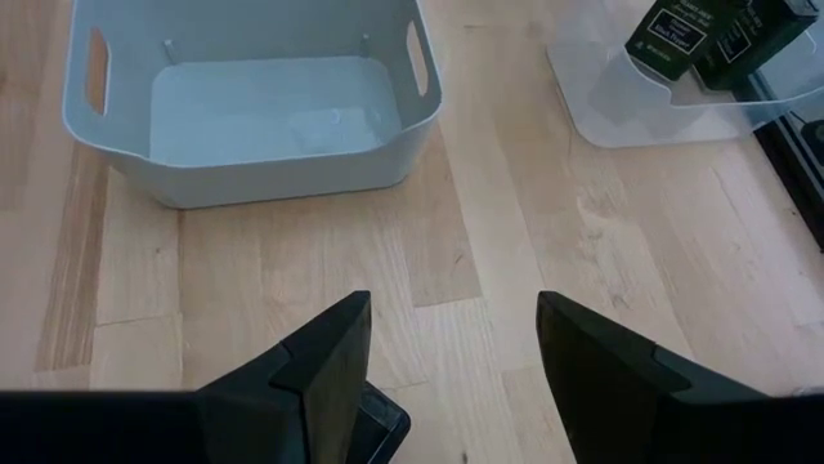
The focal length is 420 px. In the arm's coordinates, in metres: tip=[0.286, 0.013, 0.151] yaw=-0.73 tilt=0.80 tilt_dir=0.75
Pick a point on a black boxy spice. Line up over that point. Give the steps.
Black boxy spice: pixel (744, 57)
Going straight down, the gripper lands at: (406, 373)
Gap right in the image: about 0.284 m
Gap up in the image: about 0.260 m
Image right, in the arm's axes = (cos(yaw), sin(yaw)) = (cos(-0.73), sin(-0.73)) = (0.745, -0.667)
Image up, in the arm's axes = (-sin(yaw), cos(yaw)) = (0.667, 0.745)
Move = gap right * image right + gap up * image up = 0.284 * (0.745, -0.667) + 0.260 * (0.667, 0.745) = (0.385, 0.004) m
Target = tip + move = (0.286, 0.013) + (0.385, 0.004) = (0.671, 0.017) m
Length of the move = sqrt(0.385^2 + 0.004^2) = 0.385 m
Already lined up (within 0.02 m)? 0.385 >= 0.02, so no
